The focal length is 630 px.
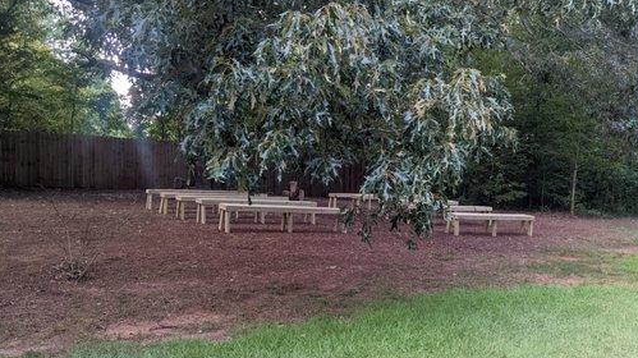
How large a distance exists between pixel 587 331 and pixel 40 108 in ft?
56.9

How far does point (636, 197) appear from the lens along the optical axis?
20363 mm

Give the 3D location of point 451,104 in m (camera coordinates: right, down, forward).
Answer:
(0.87, -0.49, 4.08)

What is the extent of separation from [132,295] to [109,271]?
1.05 metres

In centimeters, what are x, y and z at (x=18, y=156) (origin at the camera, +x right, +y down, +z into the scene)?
(-816, -61, 1738)

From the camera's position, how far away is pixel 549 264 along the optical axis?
341 inches

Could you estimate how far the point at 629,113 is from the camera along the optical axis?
12.4m

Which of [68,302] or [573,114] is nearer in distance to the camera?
[68,302]

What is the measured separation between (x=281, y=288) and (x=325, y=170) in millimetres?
2341

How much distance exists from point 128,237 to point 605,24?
8645 mm

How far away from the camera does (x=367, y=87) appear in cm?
418

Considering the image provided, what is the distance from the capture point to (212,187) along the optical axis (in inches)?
755

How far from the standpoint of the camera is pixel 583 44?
12.5m

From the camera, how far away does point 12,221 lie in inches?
413

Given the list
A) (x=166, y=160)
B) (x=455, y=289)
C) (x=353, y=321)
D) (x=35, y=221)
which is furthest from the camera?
(x=166, y=160)

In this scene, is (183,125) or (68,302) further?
(68,302)

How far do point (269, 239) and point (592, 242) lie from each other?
19.9ft

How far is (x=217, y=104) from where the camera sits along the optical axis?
4.06 metres

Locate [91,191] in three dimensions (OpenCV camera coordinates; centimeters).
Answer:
(-650, 35, 1820)

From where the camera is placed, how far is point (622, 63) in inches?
453

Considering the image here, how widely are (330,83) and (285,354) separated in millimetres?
1860

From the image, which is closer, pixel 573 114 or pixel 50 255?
pixel 50 255

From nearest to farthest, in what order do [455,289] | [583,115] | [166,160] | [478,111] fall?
[478,111] → [455,289] → [583,115] → [166,160]
